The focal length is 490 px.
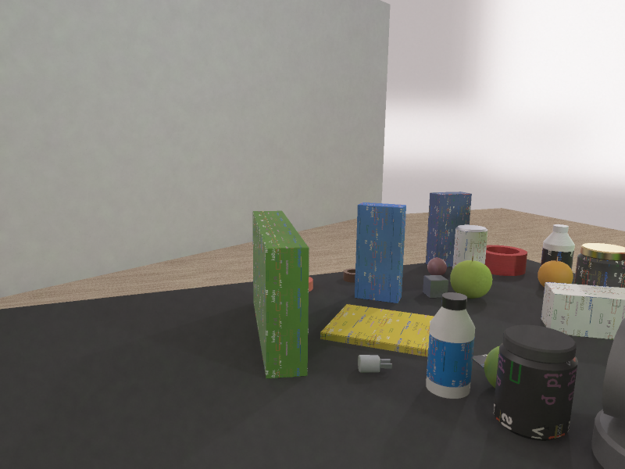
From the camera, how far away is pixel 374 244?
93.7cm

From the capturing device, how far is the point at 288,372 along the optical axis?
650 mm

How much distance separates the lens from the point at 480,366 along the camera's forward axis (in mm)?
691

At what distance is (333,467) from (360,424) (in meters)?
0.080

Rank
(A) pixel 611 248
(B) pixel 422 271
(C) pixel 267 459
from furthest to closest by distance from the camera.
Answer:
(B) pixel 422 271 → (A) pixel 611 248 → (C) pixel 267 459

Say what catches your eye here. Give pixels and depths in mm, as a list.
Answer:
- box (445,223): 1182 mm
- charger (372,363): 659 mm
- block (434,285): 971 mm

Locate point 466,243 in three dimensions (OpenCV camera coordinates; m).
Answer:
(0.324, 0.019, 1.045)

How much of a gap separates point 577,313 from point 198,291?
0.688 meters

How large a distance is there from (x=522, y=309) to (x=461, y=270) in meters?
0.129

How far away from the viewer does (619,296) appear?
78.5 cm

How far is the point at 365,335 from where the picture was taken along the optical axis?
2.501 feet

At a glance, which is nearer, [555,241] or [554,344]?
[554,344]

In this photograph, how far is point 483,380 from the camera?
652 millimetres

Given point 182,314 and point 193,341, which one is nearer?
point 193,341

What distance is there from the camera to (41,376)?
0.644 meters

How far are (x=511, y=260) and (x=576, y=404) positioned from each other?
22.54 inches

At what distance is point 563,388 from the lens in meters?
0.508

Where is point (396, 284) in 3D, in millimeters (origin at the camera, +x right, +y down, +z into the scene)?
(159, 94, 936)
